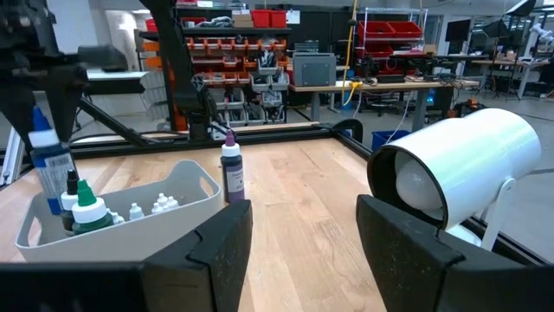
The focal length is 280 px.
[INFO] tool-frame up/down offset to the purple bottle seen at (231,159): down by 0.102 m
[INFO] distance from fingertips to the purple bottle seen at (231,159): 0.341 m
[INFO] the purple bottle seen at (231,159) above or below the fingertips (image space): above
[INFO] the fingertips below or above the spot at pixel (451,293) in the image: above
